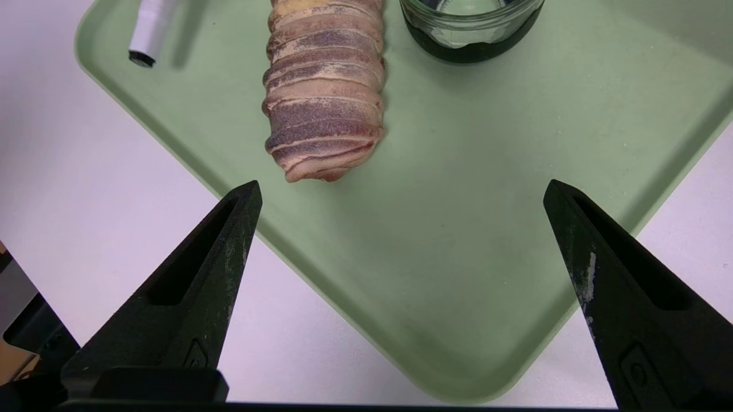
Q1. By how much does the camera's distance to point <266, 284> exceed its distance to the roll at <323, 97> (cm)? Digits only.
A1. 3.8

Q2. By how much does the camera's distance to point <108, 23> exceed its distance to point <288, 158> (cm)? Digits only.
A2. 8.8

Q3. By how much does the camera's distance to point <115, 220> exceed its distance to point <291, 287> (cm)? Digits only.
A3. 3.7

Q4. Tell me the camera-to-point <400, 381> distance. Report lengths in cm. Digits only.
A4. 20.1

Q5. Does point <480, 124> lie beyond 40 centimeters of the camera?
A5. no

